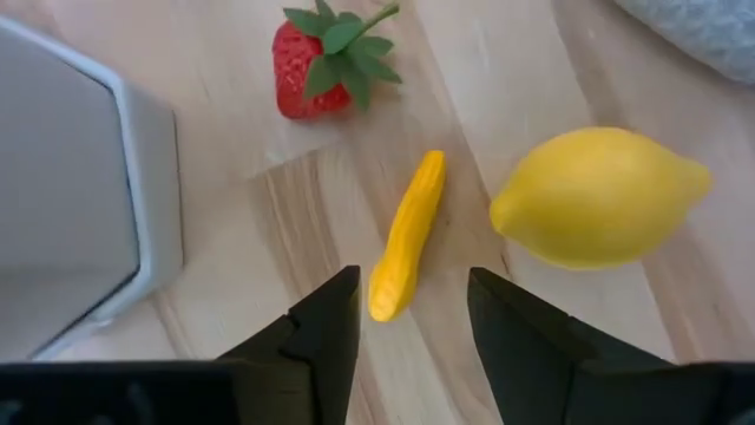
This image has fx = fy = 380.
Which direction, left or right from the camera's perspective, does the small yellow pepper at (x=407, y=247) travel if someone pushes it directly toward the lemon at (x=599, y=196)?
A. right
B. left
A
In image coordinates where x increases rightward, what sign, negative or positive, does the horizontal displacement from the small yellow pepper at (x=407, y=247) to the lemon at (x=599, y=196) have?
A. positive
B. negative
A
